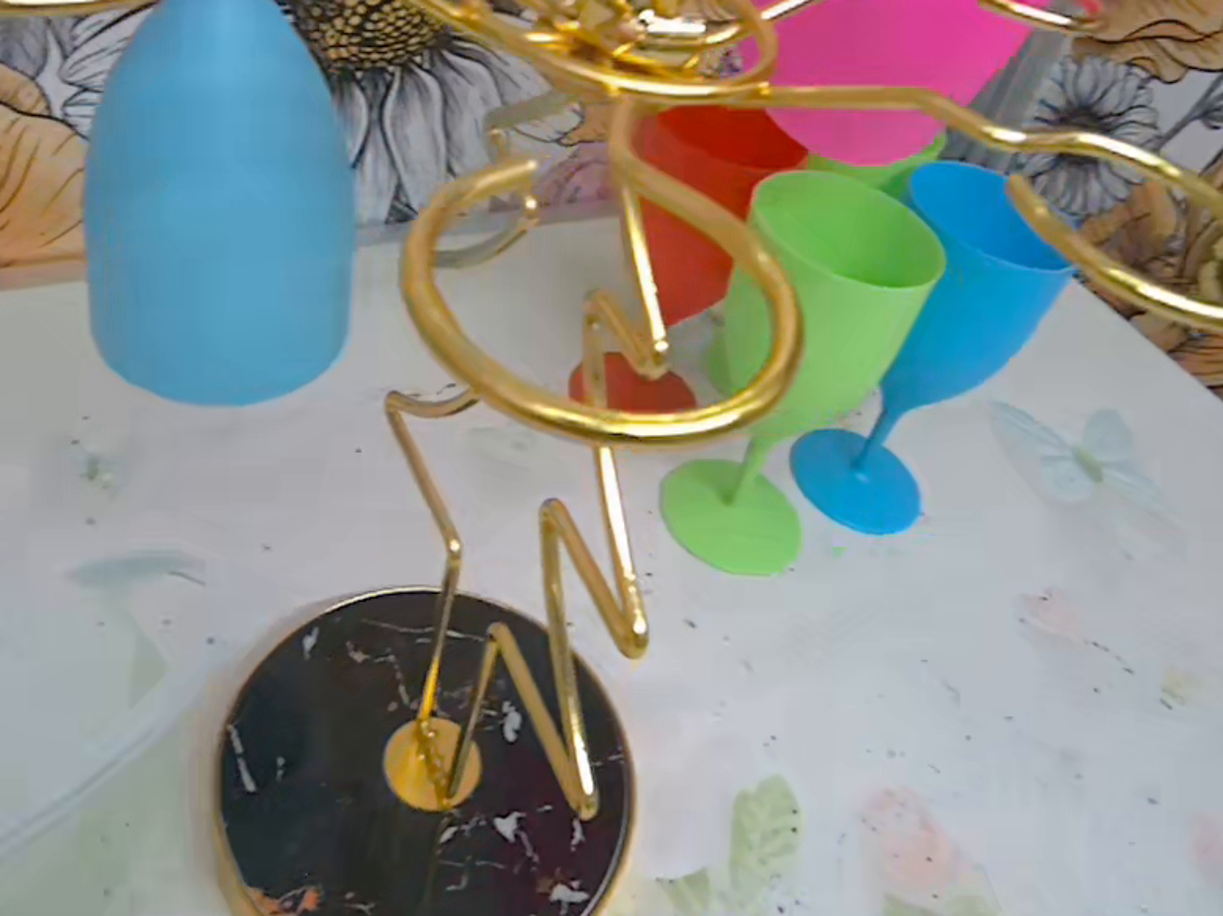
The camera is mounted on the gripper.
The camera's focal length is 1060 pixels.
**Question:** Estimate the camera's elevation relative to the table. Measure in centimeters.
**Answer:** 37.3

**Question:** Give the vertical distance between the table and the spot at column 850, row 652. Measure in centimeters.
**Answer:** 0.0

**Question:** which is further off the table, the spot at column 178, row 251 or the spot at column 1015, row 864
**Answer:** spot at column 178, row 251

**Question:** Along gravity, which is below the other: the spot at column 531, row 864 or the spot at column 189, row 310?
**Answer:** spot at column 531, row 864

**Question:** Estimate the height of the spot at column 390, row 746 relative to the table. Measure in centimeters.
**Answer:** 2.1

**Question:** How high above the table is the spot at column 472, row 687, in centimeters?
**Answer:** 2.2

